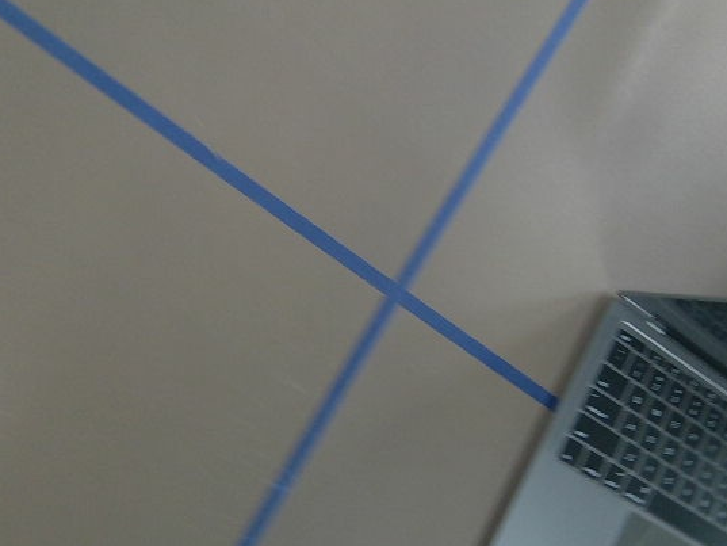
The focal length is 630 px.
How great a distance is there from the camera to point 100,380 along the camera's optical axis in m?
0.347

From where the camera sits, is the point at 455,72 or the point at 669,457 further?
the point at 669,457

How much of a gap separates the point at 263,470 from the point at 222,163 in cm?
18.1

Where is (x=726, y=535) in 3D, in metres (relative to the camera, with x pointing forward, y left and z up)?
(0.455, -0.271, -0.196)

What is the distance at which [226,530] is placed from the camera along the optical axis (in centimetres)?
36.3

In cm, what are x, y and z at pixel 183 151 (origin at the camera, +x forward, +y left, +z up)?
(36.0, 10.2, 6.9)

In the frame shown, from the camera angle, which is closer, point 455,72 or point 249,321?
point 249,321

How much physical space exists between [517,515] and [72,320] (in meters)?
0.302

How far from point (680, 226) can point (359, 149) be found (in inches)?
9.62

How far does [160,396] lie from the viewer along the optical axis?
355 millimetres

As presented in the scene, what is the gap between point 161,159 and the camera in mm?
358

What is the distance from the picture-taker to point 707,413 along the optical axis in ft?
1.481

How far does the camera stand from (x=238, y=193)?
36.8 centimetres

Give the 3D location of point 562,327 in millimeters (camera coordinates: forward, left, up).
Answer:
(425, -136, -37)

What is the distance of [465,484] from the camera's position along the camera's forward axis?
1.327 ft

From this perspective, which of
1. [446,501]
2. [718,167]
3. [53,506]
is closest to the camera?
[53,506]

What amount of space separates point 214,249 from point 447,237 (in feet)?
0.476

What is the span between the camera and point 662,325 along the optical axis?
1.453ft

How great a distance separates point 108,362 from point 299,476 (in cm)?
12.8

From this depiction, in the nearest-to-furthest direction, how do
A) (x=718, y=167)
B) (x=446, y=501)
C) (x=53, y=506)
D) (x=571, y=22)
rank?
(x=53, y=506) → (x=446, y=501) → (x=571, y=22) → (x=718, y=167)

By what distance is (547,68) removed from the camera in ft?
1.388

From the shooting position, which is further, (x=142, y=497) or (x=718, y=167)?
(x=718, y=167)

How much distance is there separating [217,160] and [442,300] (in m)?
0.161
